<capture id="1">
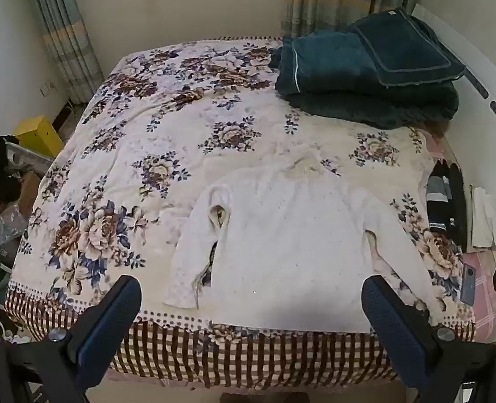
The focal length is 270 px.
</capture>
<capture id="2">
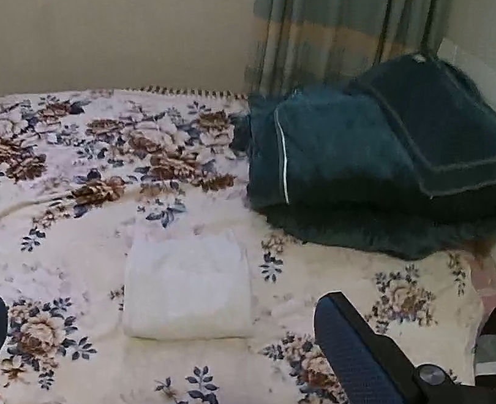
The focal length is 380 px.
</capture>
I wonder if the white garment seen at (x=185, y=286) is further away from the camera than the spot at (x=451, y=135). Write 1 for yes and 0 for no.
0

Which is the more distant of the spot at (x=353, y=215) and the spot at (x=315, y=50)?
the spot at (x=315, y=50)

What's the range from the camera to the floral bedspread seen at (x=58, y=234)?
approximately 81.9 cm

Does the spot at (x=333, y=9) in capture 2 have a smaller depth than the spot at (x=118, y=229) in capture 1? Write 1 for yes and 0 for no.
0

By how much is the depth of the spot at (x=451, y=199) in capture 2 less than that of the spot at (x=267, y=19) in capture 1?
67.0 cm

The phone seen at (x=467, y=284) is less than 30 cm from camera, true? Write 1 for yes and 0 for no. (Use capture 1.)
0

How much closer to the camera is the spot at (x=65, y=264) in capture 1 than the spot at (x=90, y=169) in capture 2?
28.4 cm

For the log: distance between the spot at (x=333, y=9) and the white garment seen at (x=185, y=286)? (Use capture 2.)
approximately 127.1 cm

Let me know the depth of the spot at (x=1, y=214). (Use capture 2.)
approximately 81.9 cm

